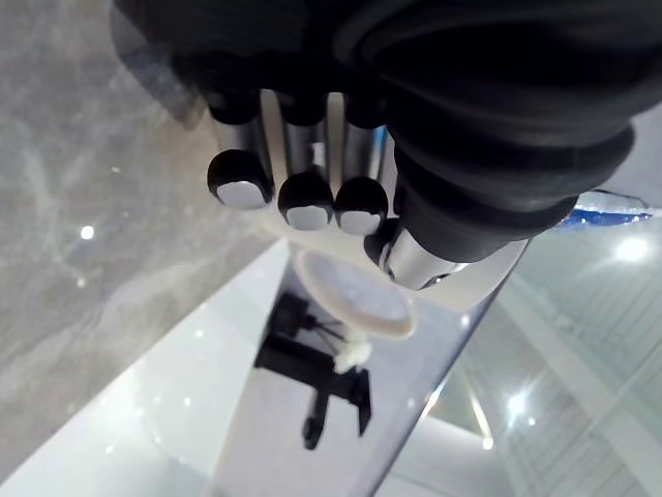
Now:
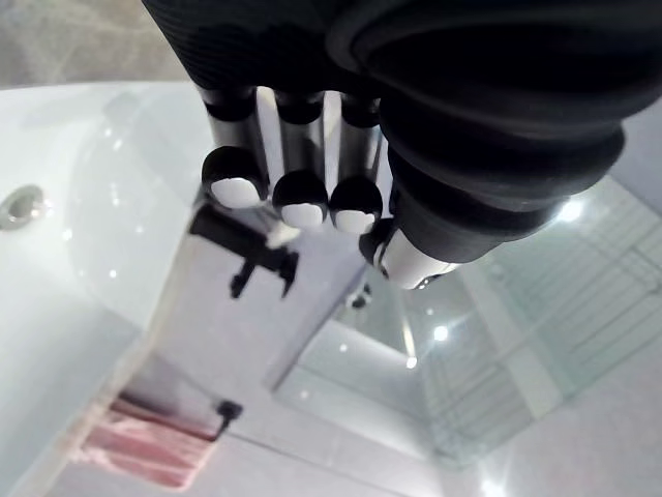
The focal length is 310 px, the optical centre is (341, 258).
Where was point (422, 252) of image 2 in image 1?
on the gripper
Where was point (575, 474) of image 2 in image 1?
out of view
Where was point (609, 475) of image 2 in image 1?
out of view
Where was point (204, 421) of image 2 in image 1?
out of view
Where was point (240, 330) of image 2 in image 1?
[308, 458]
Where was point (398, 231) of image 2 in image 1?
on the gripper
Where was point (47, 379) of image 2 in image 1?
out of view
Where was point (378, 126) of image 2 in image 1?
on the gripper
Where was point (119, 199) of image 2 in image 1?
[186, 348]
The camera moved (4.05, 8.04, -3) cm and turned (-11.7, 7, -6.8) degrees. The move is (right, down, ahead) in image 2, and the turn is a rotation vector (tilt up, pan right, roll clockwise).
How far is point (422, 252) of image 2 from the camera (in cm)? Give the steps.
In image 1: it moves with the camera, so can't triangulate
Depth by eye ≈ 9.3 cm
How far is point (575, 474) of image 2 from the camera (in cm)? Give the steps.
In image 1: out of view, so can't triangulate
Depth by eye ≈ 84.9 cm
